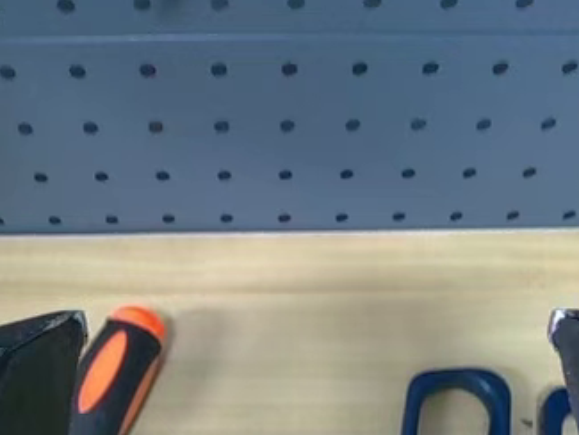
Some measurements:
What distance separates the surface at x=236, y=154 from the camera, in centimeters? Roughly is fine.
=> 27 centimeters from the camera.
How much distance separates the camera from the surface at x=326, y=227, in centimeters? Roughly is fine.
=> Roughly 30 centimeters.
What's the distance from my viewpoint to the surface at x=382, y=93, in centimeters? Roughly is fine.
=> Close to 25 centimeters.
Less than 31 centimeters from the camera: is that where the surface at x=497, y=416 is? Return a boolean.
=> true
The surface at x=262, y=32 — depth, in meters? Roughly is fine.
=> Somewhere near 0.23 meters.
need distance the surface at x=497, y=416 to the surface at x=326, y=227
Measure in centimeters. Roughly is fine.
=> I get 11 centimeters.
